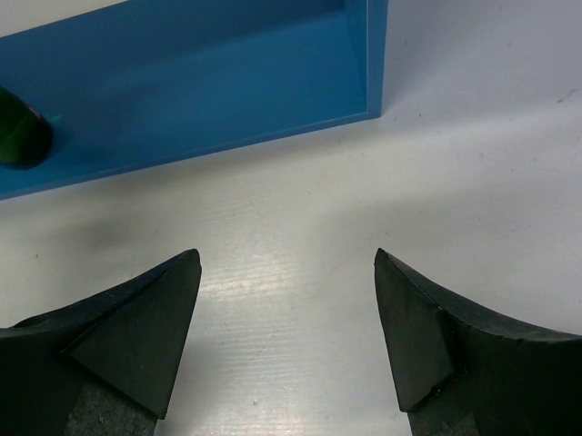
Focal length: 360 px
depth from camera for pixel 558,256 -> 25.4 centimeters.
Does pixel 508,215 or pixel 152,315 sit farther from the camera? -> Pixel 508,215.
Quick one: depth of pixel 324,206? -> 29.6 centimeters.
Estimate how far pixel 558,256 lies from pixel 486,85 in the physical scene. -> 14.9 centimeters.
Find the distance between pixel 381,177 and the camera. -> 29.3 centimeters.
Any idea how far pixel 508,215 is from pixel 152,315? -> 26.2 centimeters.
Quick one: depth of pixel 486,85? -> 29.8 centimeters.
How far back from the lens is pixel 76,60? -> 38.0 centimeters.
